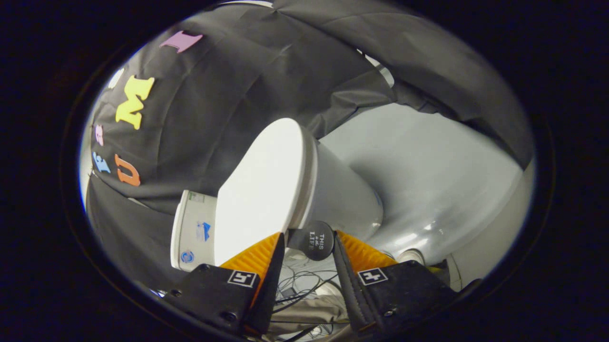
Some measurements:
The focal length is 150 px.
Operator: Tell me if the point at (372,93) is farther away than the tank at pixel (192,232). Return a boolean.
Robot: true
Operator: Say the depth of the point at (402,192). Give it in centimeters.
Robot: Maybe 48.5 centimeters.
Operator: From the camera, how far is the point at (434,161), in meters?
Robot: Estimated at 0.425 meters.
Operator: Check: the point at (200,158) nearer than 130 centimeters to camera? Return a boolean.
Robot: true
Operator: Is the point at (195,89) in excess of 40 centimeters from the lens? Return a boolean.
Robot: true
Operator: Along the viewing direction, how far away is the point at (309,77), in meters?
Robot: The camera is 0.694 meters from the point at (309,77).
